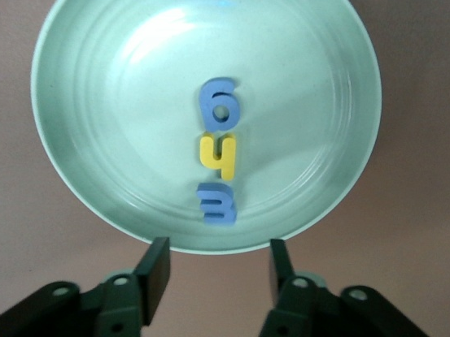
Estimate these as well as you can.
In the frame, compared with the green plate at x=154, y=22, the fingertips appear lower.
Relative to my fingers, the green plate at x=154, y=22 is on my left.
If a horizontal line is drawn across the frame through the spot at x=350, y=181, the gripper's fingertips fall below it.
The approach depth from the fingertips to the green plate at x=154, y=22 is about 2.5 centimetres.
